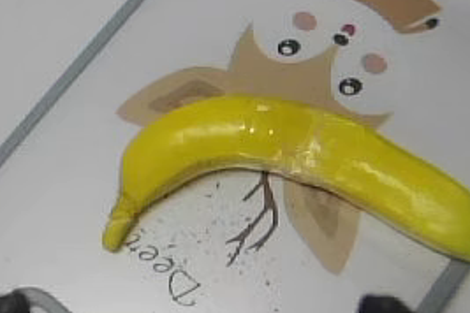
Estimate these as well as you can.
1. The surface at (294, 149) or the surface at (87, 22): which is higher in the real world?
the surface at (294, 149)
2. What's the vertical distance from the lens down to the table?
41.5 centimetres
